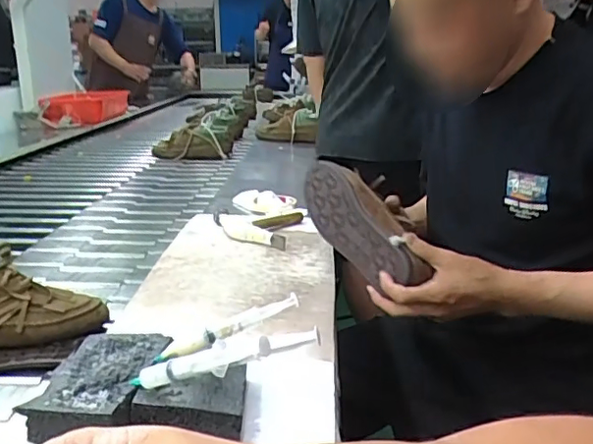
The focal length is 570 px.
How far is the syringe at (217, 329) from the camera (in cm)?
52.5
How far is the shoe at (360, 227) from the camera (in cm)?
77.2
